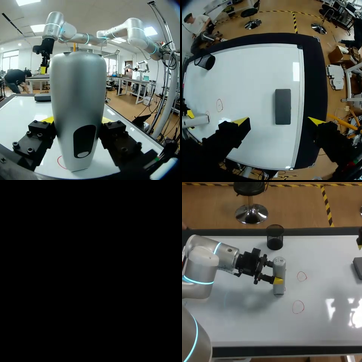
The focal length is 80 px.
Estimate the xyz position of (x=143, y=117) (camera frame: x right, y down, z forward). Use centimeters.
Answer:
(68.0, 34.0, 79.8)

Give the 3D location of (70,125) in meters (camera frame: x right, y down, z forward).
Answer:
(-0.018, 0.035, 0.071)

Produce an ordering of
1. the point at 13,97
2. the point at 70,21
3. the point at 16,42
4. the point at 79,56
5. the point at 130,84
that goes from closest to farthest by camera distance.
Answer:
the point at 79,56 → the point at 13,97 → the point at 70,21 → the point at 16,42 → the point at 130,84

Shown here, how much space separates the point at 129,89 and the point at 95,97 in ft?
16.07

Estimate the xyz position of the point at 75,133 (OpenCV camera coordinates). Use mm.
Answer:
(-14, 43, 71)

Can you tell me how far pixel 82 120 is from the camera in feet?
0.23

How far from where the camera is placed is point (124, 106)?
88.17 inches

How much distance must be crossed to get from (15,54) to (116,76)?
6579mm

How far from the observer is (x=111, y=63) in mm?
5584

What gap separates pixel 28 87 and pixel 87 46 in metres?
4.22

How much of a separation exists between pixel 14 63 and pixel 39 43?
2.40 m

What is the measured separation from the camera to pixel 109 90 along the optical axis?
410.3 centimetres

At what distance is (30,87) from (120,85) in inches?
137.17

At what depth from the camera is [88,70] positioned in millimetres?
64

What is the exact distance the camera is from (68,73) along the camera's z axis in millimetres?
62

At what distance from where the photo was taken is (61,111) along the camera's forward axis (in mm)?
69

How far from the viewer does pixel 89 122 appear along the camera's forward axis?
74 millimetres

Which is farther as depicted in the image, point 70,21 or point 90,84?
point 70,21

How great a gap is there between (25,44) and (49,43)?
4881 millimetres

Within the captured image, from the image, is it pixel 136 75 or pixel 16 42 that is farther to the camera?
pixel 136 75

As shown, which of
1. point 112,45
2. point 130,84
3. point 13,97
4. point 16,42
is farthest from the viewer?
point 130,84

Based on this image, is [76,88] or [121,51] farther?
[121,51]

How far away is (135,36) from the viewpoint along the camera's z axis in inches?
12.55
